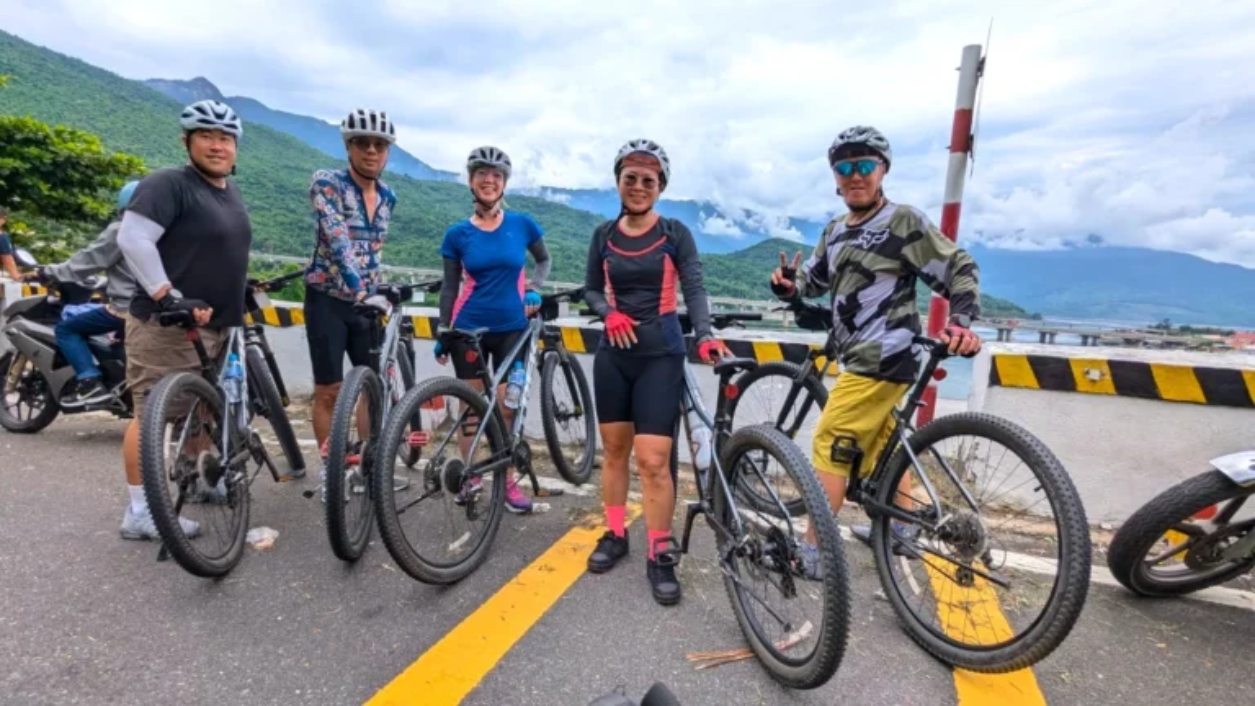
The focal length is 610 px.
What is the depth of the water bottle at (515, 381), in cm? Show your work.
Opposite edges: (520, 360), (512, 409)
Physical size ≈ 27.8 cm
Apparent size = sqrt((520 - 512)^2 + (409 - 360)^2) = 50 px
Distance = focal length * physical size / apparent size = 610 * 27.8 / 50 = 339.2 cm
